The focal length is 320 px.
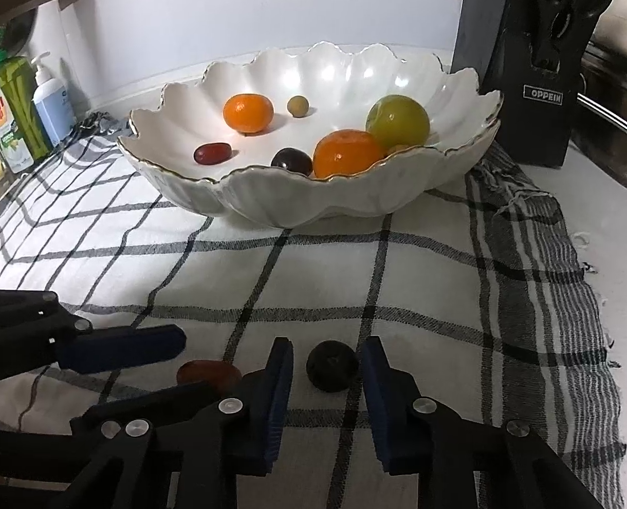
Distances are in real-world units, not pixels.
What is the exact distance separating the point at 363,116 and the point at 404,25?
0.552 ft

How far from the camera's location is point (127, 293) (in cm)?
17.4

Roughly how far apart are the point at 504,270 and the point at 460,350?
0.197ft

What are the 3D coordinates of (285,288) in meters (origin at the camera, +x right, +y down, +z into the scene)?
(-0.015, 0.018, 0.165)

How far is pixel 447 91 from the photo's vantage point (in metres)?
0.231

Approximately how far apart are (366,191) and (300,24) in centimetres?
32.8

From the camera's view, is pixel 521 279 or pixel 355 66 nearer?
pixel 521 279

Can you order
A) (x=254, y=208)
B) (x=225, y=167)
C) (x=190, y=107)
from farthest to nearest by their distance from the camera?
(x=190, y=107) > (x=225, y=167) > (x=254, y=208)

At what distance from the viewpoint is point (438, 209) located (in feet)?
0.643

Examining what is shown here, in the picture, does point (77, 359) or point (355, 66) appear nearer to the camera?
point (77, 359)

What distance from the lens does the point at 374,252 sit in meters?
0.176

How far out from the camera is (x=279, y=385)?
0.093 metres

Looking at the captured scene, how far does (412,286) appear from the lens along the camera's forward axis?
0.157 m

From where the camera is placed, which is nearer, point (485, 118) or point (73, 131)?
point (485, 118)

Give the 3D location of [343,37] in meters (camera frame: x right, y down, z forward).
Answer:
(0.035, -0.277, 0.335)

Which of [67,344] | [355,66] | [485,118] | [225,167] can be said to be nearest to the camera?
[67,344]

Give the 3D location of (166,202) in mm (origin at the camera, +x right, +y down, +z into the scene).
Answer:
(-120, -43, 236)

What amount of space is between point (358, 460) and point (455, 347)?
0.066m

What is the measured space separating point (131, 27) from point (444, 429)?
543mm

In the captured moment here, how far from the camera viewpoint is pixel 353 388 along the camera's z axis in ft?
0.410

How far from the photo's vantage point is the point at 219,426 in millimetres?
69

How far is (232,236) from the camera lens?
198 millimetres

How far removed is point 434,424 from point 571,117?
283 millimetres
